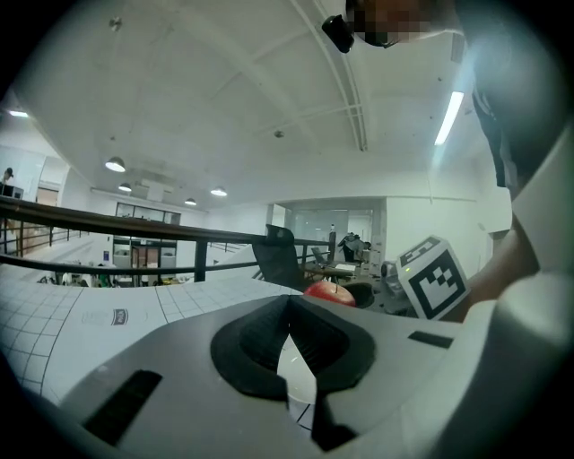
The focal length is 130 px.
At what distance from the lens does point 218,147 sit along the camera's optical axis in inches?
130.67

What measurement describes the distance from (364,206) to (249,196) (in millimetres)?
3980

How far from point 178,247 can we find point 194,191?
319.4 cm

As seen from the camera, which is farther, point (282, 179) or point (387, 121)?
point (282, 179)

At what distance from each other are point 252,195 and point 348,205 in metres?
3.364

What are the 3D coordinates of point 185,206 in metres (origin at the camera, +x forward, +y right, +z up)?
(5.031, -4.423, 0.901)

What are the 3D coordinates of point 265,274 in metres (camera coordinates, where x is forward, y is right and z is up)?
(0.869, -0.148, -0.318)

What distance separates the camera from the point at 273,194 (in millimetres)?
4122

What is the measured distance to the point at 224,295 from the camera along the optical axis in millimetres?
507

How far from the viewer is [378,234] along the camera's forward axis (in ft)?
12.868

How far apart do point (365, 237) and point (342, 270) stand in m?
3.736

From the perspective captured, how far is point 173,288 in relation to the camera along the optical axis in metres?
0.451

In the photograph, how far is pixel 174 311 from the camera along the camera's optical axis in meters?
0.309

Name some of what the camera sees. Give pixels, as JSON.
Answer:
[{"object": "apple", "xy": [330, 292]}]

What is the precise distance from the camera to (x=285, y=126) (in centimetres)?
256.8

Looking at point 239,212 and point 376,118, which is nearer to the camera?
point 376,118

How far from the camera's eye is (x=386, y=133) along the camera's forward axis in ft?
7.341

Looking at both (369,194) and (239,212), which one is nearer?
(369,194)
